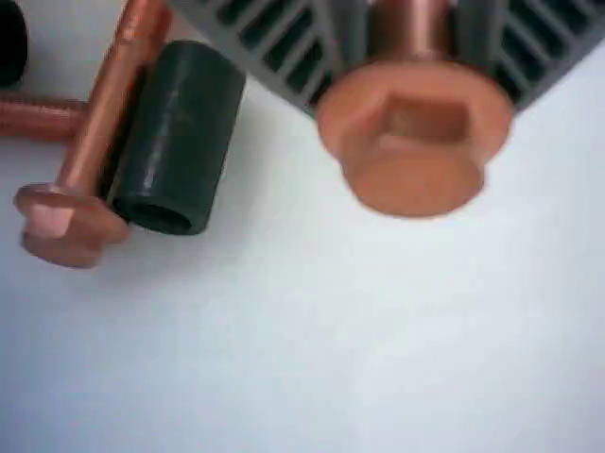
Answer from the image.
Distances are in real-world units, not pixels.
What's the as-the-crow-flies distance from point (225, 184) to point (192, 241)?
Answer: 31 millimeters
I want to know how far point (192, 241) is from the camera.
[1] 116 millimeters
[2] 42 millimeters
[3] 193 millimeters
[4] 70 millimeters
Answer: [3] 193 millimeters
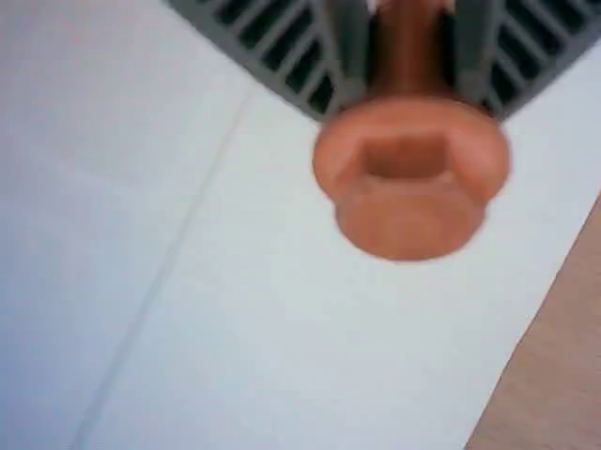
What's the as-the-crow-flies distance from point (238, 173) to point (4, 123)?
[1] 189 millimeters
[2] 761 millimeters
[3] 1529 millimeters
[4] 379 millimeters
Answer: [1] 189 millimeters
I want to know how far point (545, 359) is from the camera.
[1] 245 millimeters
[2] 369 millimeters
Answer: [1] 245 millimeters
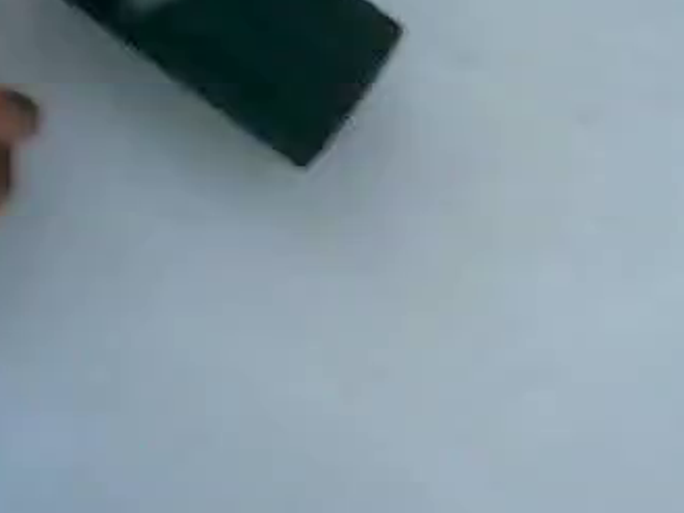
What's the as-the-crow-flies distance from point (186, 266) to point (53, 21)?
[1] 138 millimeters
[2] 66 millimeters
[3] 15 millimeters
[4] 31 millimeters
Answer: [2] 66 millimeters
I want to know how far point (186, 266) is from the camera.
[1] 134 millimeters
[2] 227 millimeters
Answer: [2] 227 millimeters
